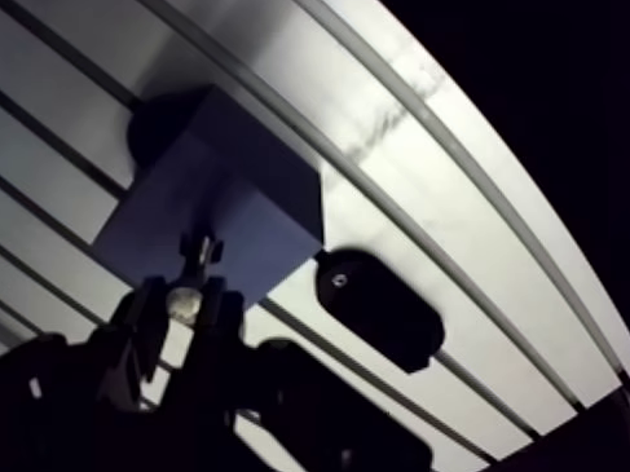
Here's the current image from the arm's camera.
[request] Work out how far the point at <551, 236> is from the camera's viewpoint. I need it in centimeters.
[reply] Approximately 28.8 centimeters.
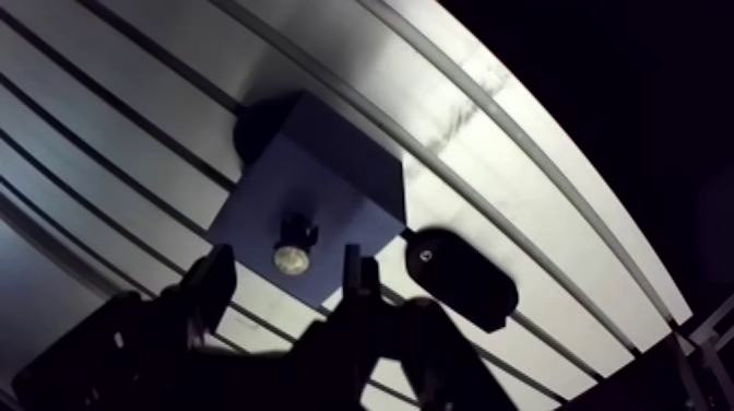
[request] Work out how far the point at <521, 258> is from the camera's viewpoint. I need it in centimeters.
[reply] Approximately 29.1 centimeters.
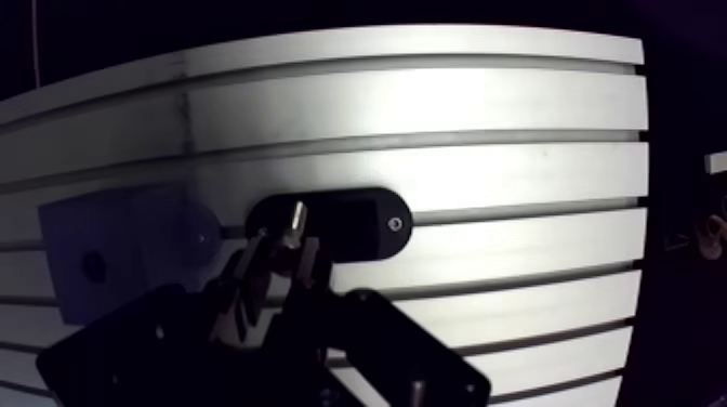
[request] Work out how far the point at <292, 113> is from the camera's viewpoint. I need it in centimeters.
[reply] Approximately 24.9 centimeters.
